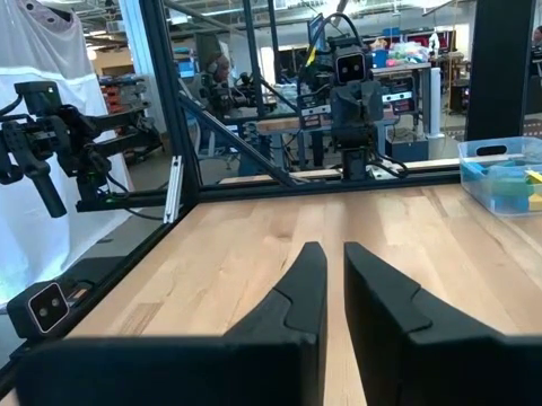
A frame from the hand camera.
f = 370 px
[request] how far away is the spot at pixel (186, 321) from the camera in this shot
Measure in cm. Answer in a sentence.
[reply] Looking through the camera, the spot at pixel (186, 321) is about 40.8 centimetres away.
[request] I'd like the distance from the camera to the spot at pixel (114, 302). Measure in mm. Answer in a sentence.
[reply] Along the camera's viewing axis, the spot at pixel (114, 302) is 468 millimetres out.
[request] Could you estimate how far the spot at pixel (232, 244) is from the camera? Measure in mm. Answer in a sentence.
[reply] In camera coordinates, the spot at pixel (232, 244) has a depth of 584 millimetres.
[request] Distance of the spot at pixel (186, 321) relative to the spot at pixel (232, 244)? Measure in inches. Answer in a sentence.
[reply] As the crow flies, the spot at pixel (232, 244) to the spot at pixel (186, 321) is 7.5 inches.
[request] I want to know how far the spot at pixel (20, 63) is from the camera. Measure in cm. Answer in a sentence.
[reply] The z-distance from the camera to the spot at pixel (20, 63) is 239.6 centimetres.
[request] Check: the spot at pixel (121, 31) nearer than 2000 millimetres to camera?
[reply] Nope.
